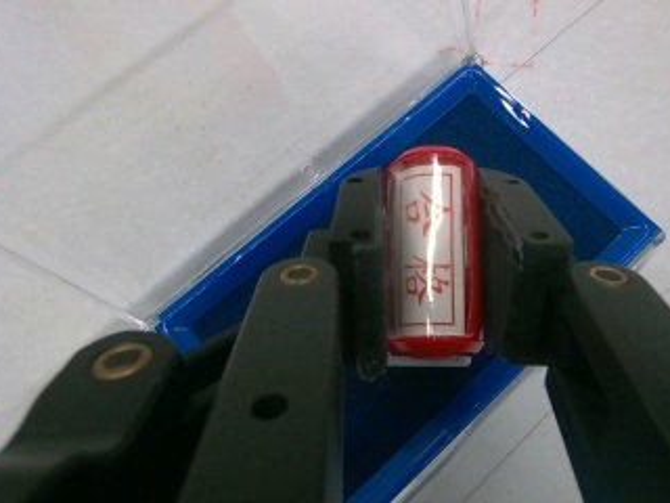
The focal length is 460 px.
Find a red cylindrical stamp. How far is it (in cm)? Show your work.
Pixel: (430, 256)
Edges: (431, 145), (434, 361)
Size in the image = sqrt((434 - 431)^2 + (361 - 145)^2) = 216 px
Physical size: about 5.0 cm
Distance = focal length * physical size / size in the image = 460 * 5.0 / 216 = 10.6 cm
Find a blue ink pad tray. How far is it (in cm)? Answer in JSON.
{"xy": [591, 210], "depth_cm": 14.0}
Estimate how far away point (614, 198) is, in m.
0.139
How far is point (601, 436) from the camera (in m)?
0.066
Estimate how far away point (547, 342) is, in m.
0.089
